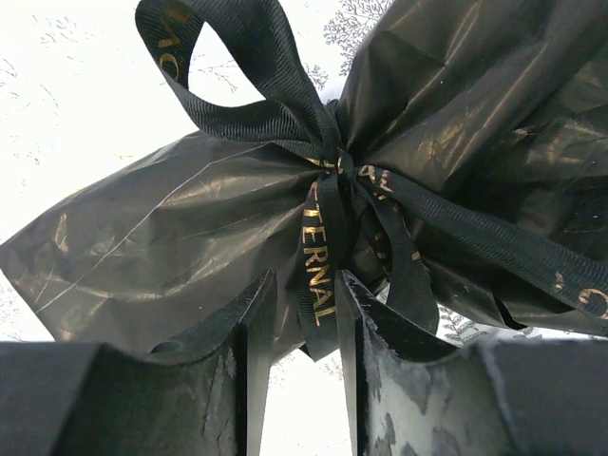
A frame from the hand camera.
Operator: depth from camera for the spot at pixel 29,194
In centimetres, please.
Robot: 28.1
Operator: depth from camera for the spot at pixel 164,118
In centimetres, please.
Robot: 24.2
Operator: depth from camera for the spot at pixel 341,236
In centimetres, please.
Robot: 13.3
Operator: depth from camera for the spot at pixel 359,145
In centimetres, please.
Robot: 13.3
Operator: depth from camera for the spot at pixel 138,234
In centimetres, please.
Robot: 17.3
